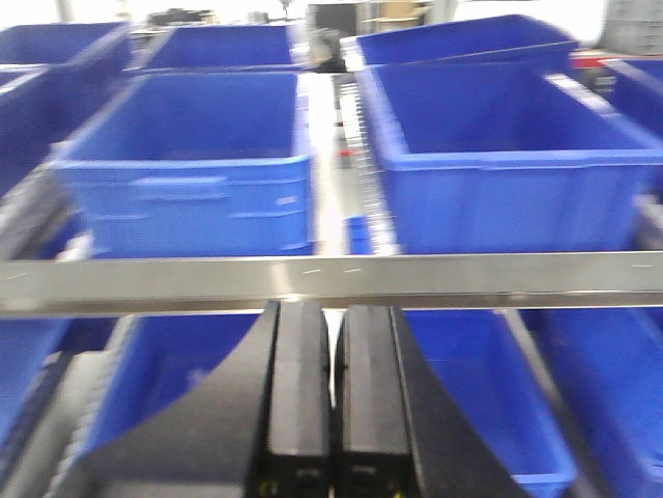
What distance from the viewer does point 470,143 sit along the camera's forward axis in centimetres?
108.7

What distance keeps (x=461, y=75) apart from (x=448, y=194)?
45.6cm

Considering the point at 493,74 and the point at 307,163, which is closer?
the point at 307,163

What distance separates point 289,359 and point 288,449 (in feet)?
0.07

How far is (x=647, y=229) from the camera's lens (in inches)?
30.26

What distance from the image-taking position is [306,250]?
28.37 inches

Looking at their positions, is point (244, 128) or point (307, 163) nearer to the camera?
point (307, 163)

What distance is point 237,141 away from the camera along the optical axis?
42.04 inches

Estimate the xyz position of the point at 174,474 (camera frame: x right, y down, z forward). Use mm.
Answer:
(-17, 29, 60)

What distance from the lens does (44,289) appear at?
0.69 m

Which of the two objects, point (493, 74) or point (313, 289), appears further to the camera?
point (493, 74)

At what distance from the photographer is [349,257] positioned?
2.308 feet

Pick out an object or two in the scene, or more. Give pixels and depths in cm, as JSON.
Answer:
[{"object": "steel shelf rail", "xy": [332, 281], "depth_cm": 69.0}]

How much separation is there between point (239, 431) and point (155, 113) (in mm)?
1041

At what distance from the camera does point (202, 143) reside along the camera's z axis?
1.08 metres

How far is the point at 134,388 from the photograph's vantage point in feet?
3.57

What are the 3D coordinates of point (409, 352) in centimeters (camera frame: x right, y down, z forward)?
(1.7, 2.4, 9.7)

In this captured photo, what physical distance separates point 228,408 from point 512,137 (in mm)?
1066
